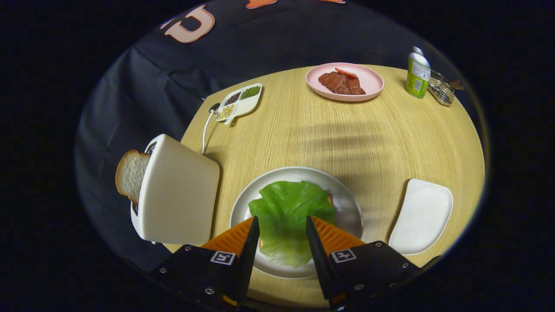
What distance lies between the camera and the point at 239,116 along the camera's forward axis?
0.39 metres

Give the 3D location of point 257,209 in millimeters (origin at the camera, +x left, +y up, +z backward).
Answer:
(36, -83, -200)

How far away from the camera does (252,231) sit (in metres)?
0.11

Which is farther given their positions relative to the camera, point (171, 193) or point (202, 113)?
point (202, 113)

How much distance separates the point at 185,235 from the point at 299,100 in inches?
16.62

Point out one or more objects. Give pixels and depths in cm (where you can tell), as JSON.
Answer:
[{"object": "white round plate", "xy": [347, 203], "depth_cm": 17.1}, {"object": "metal wire rack", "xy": [441, 89]}, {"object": "round wooden table", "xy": [303, 139], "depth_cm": 26.9}, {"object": "greens", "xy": [315, 203], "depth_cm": 18.0}]

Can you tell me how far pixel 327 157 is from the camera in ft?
0.77

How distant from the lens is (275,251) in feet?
0.54

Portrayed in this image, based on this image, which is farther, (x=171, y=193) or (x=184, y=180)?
(x=184, y=180)

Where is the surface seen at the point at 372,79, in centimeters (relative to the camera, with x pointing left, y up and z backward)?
(-24.3, 25.4, -25.8)

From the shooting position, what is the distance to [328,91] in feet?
0.97

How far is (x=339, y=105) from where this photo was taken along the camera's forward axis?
27.5 cm

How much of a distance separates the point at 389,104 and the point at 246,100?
1.276 ft

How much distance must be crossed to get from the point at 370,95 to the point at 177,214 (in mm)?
446

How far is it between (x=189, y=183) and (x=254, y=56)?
2.067ft

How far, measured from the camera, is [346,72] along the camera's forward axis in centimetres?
26.5

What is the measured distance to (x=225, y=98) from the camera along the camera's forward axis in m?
0.46

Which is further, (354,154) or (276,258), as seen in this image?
(354,154)
